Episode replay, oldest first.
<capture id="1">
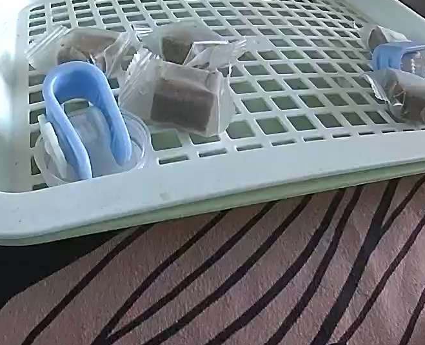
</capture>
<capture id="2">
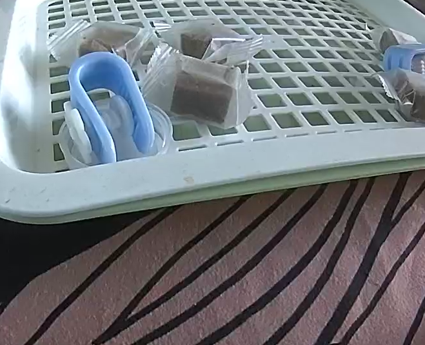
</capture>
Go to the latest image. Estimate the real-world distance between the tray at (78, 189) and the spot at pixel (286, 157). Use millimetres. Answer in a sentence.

It comes to 60 millimetres.

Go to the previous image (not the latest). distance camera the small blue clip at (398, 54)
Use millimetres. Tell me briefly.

Depth: 202 millimetres.

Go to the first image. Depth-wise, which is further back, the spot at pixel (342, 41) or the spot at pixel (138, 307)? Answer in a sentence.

It would be the spot at pixel (342, 41).

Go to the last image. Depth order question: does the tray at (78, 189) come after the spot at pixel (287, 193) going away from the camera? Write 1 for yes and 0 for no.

0

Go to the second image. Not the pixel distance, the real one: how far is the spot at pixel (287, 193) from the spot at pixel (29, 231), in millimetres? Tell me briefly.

Estimated: 101 millimetres.

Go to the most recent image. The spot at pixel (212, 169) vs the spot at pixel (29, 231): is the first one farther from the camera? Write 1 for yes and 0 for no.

0

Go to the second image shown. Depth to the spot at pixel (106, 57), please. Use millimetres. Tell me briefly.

133 millimetres from the camera.

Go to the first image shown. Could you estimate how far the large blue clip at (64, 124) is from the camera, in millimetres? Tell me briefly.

Somewhere near 118 millimetres.

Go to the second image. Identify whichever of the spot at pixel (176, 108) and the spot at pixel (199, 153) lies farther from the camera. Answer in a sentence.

The spot at pixel (176, 108) lies farther out.

